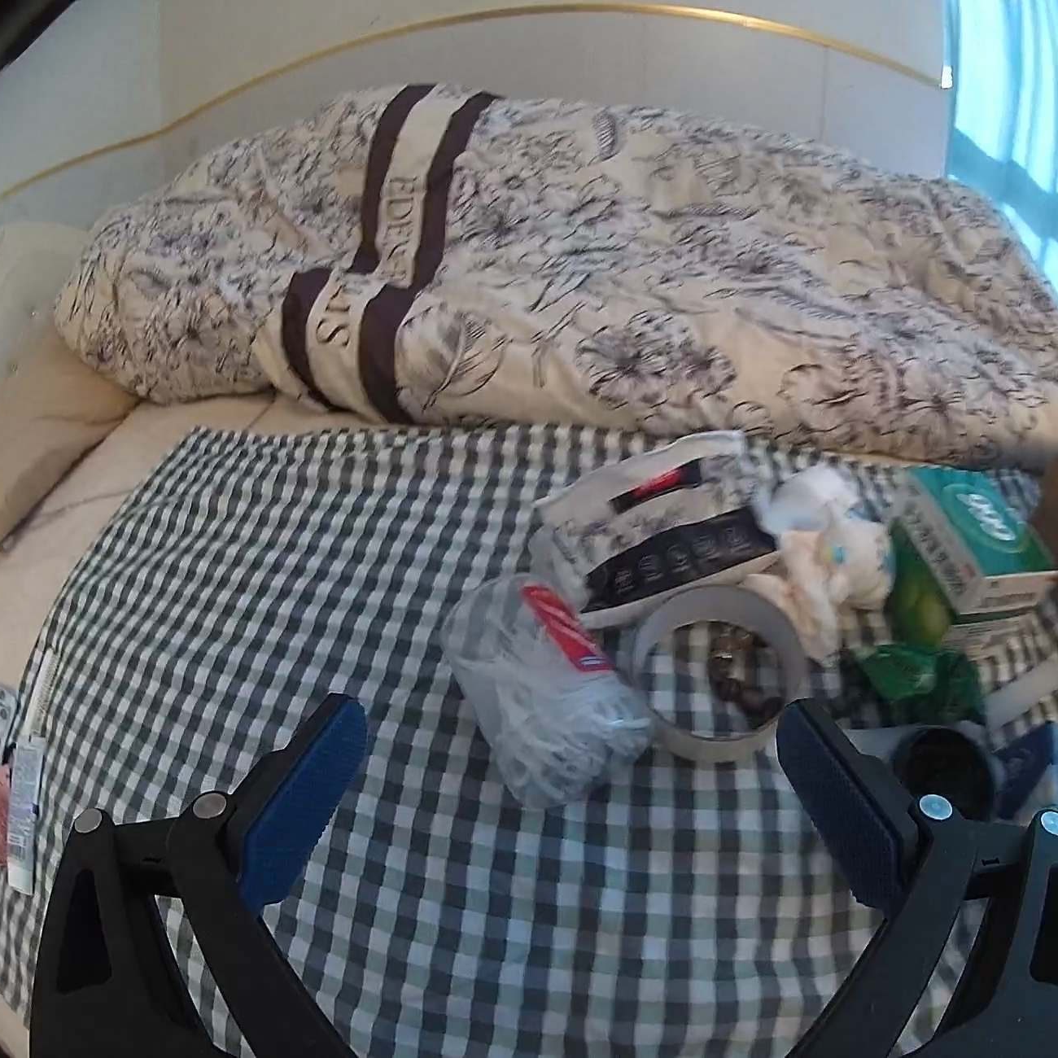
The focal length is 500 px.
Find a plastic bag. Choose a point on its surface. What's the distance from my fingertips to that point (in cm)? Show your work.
Where the fingertips would meet: at (568, 689), depth ≈ 13.1 cm
Plastic bag: at (559, 721), depth ≈ 18.3 cm
Ahead = object depth - fingertip depth = 18.3 - 13.1 = 5.2 cm
Right of the fingertips ≈ -0.3 cm
Down from the fingertips ≈ 2.7 cm
Distance = sqrt(ahead^2 + right^2 + down^2) = sqrt(5.2^2 + (-0.3)^2 + 2.7^2) = 5.9 cm
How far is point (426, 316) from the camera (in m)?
0.36
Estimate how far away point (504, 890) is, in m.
0.17
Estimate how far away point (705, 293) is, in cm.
38.1
